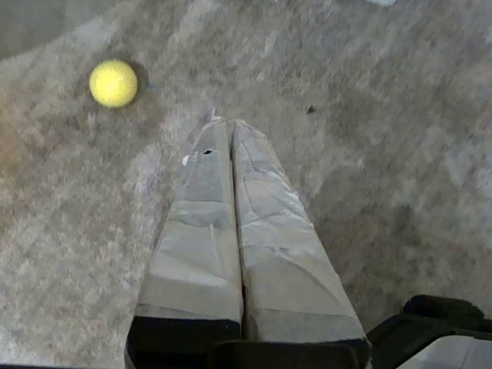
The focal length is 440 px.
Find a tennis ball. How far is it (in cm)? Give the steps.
Location: (114, 76)
Edges: (89, 83), (137, 83)
Apparent size = 137 − 89 = 48 px
True size ≈ 6.5 cm
Distance from the camera = focal length × true size / apparent size = 440 × 6.5 / 48 = 59.6 cm
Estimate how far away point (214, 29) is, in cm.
66.7
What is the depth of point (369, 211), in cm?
63.9
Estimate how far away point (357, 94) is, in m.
0.659
